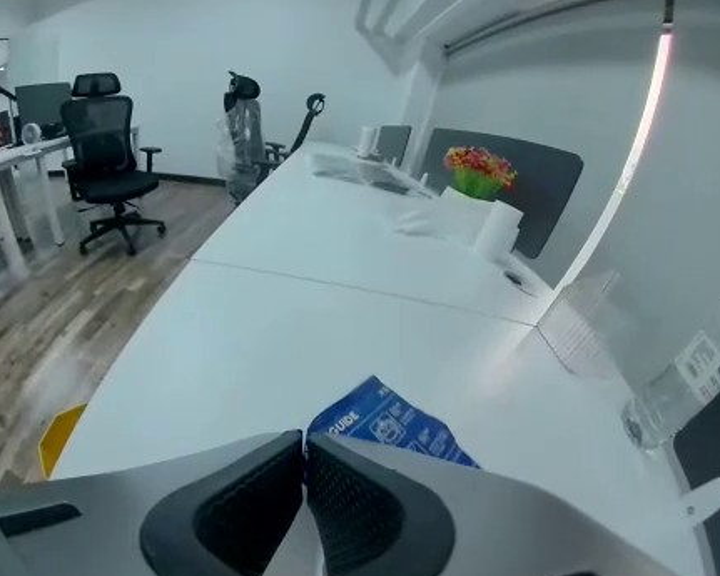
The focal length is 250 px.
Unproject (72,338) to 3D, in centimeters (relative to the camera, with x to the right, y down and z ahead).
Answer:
(-127.5, 20.2, 67.6)

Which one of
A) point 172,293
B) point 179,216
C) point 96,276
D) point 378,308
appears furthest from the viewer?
point 179,216

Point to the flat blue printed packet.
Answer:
(403, 424)

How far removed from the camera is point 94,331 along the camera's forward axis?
75.7 cm

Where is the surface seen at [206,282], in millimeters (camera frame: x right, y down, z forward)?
(-127, -6, 187)

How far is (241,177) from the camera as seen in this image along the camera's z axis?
4.894 feet

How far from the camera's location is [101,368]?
2.150 feet

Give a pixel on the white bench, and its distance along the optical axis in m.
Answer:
(273, 321), 0.176 m

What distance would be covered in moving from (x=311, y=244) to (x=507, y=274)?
1.116 feet

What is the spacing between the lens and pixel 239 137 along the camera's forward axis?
1362mm

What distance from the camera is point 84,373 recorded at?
0.602 meters

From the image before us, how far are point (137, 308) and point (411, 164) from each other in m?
2.285

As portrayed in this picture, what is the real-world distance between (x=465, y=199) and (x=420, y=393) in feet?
1.379

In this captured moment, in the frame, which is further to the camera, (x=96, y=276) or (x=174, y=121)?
(x=174, y=121)

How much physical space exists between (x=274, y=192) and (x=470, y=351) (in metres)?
0.413

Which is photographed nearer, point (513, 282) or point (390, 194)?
point (513, 282)

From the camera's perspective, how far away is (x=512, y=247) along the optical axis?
1.855ft

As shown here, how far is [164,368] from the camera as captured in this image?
115 millimetres

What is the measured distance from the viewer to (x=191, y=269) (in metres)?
0.194
